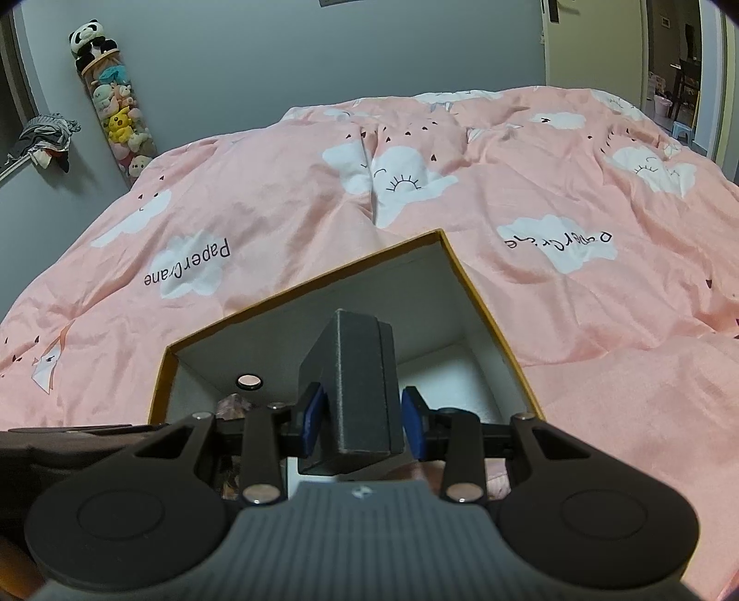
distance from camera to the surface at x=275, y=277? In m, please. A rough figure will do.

About 0.39 m.

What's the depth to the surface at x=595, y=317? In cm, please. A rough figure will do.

About 27 cm.

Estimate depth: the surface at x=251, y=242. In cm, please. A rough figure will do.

About 43 cm.

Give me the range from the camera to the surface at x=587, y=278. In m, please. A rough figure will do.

About 0.31 m.

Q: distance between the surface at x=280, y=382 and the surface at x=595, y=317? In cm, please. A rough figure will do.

About 29 cm.

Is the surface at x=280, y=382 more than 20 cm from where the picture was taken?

Yes.

